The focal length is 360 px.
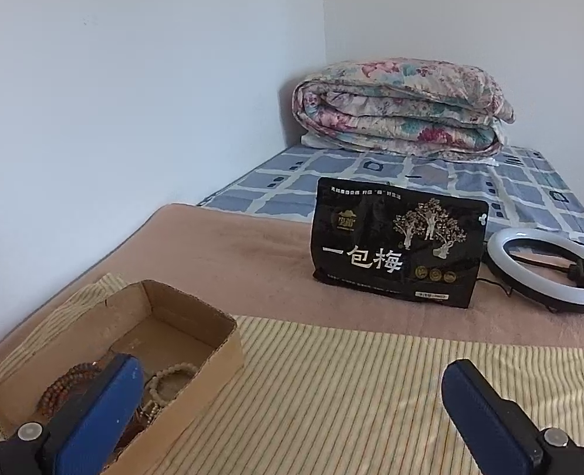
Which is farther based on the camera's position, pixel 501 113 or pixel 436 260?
pixel 501 113

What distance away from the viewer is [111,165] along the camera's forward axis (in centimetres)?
61.1

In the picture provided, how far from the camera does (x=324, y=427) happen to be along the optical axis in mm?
313

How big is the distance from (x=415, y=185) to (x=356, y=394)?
691 millimetres

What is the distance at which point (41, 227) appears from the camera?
1.603ft

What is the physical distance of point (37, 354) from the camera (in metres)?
0.31

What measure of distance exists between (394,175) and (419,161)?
0.654 ft

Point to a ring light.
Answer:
(550,269)

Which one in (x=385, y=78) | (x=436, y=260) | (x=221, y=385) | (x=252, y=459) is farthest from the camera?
(x=385, y=78)

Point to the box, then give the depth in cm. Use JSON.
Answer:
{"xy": [204, 372], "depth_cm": 31.3}

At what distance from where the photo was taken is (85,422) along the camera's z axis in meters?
0.07

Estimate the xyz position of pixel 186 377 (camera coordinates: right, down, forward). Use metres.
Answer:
(-0.116, 0.153, 0.365)

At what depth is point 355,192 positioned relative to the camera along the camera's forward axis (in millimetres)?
481

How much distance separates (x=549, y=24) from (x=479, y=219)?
1404 mm

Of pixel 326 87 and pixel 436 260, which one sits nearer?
pixel 436 260

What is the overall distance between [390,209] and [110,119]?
0.52m

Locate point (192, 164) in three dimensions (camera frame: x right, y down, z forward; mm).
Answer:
(-239, -178, 835)

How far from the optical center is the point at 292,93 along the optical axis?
4.188 feet

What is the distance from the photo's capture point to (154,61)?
65.2cm
